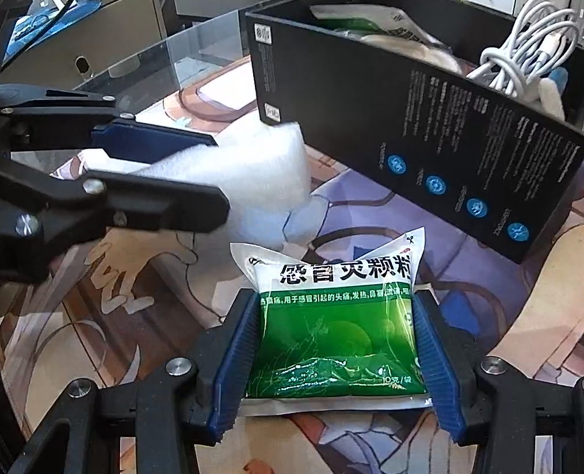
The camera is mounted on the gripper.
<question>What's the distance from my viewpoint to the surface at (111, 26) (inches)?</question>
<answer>22 inches</answer>
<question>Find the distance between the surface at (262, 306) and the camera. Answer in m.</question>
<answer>0.12 metres</answer>
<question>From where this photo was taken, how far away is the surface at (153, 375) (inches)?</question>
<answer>3 inches</answer>
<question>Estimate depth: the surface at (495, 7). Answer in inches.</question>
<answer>56 inches</answer>
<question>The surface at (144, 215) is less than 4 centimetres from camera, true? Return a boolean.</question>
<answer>false</answer>
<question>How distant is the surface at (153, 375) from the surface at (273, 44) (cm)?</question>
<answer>16 centimetres</answer>
